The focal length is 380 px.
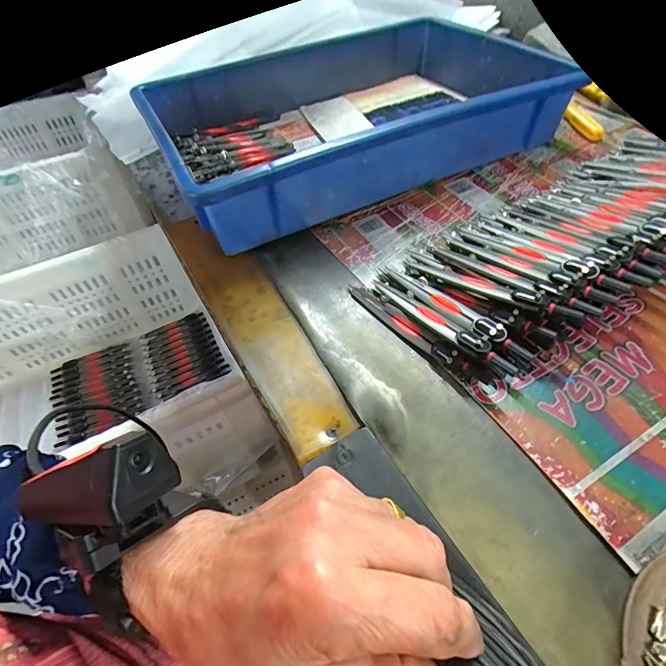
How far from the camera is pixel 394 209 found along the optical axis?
15.02 inches

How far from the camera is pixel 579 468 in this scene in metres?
0.215

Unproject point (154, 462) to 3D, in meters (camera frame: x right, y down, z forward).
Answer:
(-0.074, 0.054, 0.158)

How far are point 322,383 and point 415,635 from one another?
15.7 cm

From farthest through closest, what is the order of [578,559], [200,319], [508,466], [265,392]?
[200,319]
[265,392]
[508,466]
[578,559]

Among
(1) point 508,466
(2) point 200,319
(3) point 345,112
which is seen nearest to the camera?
(1) point 508,466

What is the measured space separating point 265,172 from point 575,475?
287mm

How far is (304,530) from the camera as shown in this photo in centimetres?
12.9

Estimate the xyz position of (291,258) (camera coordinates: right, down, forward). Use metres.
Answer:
(-0.038, -0.069, 0.350)

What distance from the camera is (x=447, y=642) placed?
0.391 feet

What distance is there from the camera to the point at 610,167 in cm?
36.5

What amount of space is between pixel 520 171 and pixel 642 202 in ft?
0.428

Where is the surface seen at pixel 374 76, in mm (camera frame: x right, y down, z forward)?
(63, -389, 577)

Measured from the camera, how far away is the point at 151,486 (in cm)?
15.6

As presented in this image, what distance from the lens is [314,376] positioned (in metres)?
0.262

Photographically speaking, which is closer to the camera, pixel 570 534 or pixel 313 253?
pixel 570 534

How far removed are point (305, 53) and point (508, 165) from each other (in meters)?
0.292

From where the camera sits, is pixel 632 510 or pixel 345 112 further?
pixel 345 112

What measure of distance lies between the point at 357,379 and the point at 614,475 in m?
0.155

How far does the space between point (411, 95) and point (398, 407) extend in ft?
1.600

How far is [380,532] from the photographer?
0.450 ft

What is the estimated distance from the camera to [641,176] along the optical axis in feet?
1.119

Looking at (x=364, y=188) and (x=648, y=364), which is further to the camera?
(x=364, y=188)
